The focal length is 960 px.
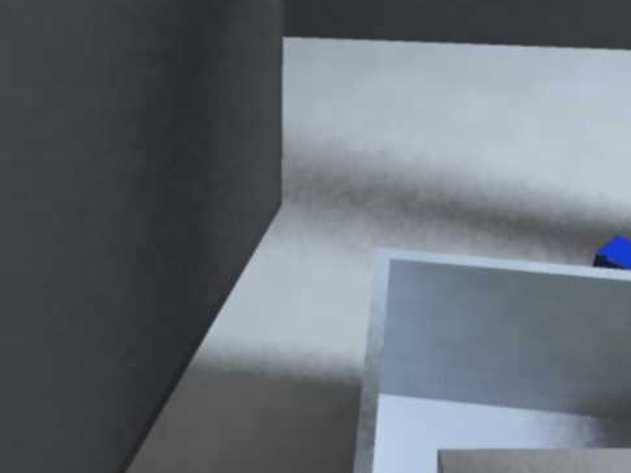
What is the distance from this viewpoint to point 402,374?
2.048 feet

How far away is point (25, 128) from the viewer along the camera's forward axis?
0.963 ft

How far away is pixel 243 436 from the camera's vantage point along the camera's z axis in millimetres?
612

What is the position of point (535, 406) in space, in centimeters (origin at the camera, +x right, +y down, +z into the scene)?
(14.3, 11.1, 62.9)

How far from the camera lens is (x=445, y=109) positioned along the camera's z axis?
93.4cm

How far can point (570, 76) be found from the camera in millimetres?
989

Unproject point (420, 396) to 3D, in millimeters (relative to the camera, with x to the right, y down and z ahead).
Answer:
(69, 105, 635)

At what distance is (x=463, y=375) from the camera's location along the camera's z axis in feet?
2.030

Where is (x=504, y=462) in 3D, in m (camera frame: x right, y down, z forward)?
(0.095, 0.113, 0.482)

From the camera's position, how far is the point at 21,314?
0.314 meters

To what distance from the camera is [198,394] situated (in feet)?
2.093

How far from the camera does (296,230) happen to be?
2.558 feet
